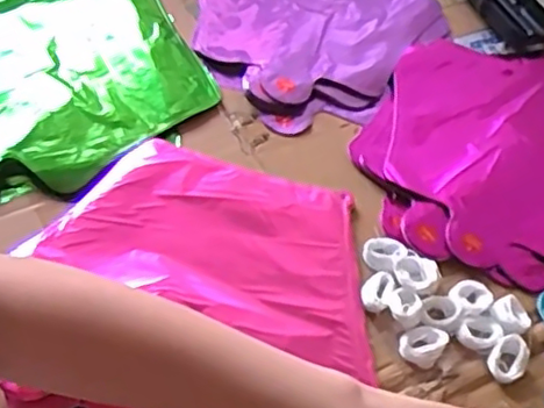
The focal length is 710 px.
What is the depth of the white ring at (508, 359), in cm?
45.8
